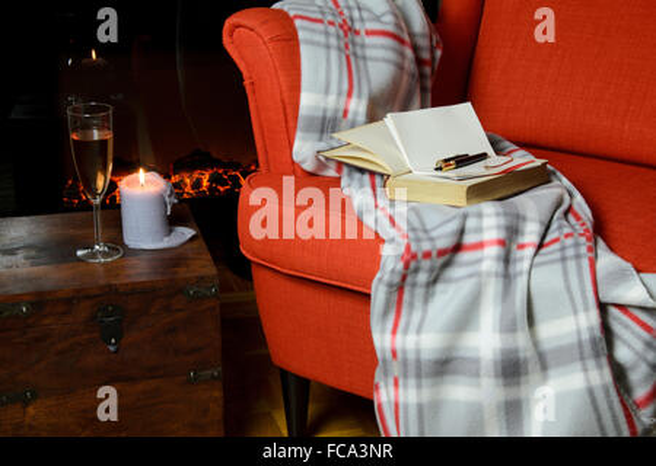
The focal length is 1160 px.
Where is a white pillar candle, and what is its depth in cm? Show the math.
Pixel: (145, 208)
Edges: (143, 246), (146, 174)
Size in pixels = √((146 - 143)² + (246 - 174)²) = 72 px
Actual size ≈ 9.9 cm
Depth = focal length × actual size / size in pixels = 1160 × 9.9 / 72 = 159.5 cm
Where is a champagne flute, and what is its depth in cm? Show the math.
Pixel: (94, 166)
Edges: (89, 104), (101, 261)
Size in pixels = √((101 - 89)² + (261 - 104)²) = 157 px
Actual size ≈ 20.4 cm
Depth = focal length × actual size / size in pixels = 1160 × 20.4 / 157 = 150.7 cm
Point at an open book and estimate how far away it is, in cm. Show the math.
Pixel: (429, 147)
Edges: (336, 136), (545, 176)
Size in pixels = √((545 - 336)² + (176 - 136)²) = 213 px
Actual size ≈ 29.1 cm
Depth = focal length × actual size / size in pixels = 1160 × 29.1 / 213 = 158.5 cm
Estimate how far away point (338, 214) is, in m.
1.52
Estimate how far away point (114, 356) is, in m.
1.51
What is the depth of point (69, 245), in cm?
158.1
